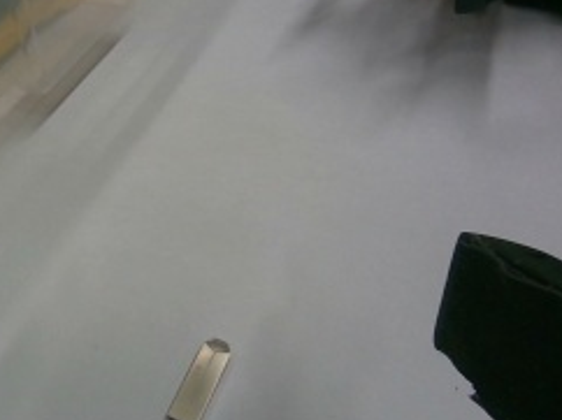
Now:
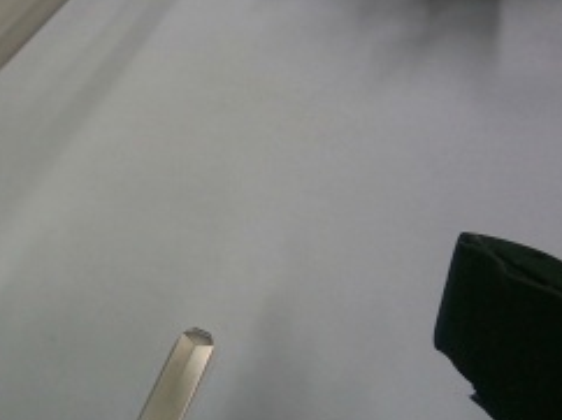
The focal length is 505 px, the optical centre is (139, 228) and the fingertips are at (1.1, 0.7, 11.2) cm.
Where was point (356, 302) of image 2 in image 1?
[356, 317]
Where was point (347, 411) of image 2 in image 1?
[346, 410]
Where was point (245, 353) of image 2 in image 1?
[257, 359]
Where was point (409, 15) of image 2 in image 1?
[409, 63]
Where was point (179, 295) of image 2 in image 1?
[201, 310]
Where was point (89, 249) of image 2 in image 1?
[123, 272]
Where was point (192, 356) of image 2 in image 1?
[212, 361]
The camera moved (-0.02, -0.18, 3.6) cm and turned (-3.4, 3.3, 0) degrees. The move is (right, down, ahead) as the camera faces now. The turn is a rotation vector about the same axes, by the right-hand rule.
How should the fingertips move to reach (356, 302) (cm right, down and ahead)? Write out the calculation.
In image 1: (356, 317)
Lens distortion: small
With the camera's turn undone = (356, 317) rotated by (3.4, -3.3, 0) degrees = (321, 285)
Disparity in x = 321 - 356 = -35 px
Pixels from centre = 321 - 139 = 182 px
Depth = (focal length · move right - pixels from centre · move ahead) / disparity = (505 · (-0.02) - 182 · 3.6) / (-35) = (-10.1 - 655.2) / (-35) = -665.3 / (-35) = 19.0 cm
Right of the camera = (x - centre x) · depth / focal length = (356 - 139) · 19.0 / 505 = 8.2 cm
Down from the camera = (y - centre y) · depth / focal length = (302 - 228) · 19.0 / 505 = 2.8 cm
Offset = (right, down, depth) - fingertips = (8.2, 2.8, 19.0) - (1.1, 0.7, 11.2) = (7.1, 2.1, 7.8) cm
Would closing now pinch that exact spot? no
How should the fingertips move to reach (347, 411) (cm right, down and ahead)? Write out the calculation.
In image 1: (346, 410)
Lens distortion: small
With the camera's turn undone = (346, 410) rotated by (3.4, -3.3, 0) degrees = (309, 373)
Disparity in x = 309 - 347 = -38 px
Pixels from centre = 309 - 139 = 170 px
Depth = (focal length · move right - pixels from centre · move ahead) / disparity = (505 · (-0.02) - 170 · 3.6) / (-38) = (-10.1 - 612) / (-38) = -622.1 / (-38) = 16.4 cm
Right of the camera = (x - centre x) · depth / focal length = (347 - 139) · 16.4 / 505 = 6.8 cm
Down from the camera = (y - centre y) · depth / focal length = (411 - 228) · 16.4 / 505 = 5.9 cm
Offset = (right, down, depth) - fingertips = (6.8, 5.9, 16.4) - (1.1, 0.7, 11.2) = (5.7, 5.2, 5.2) cm
Would closing now pinch that exact spot? no
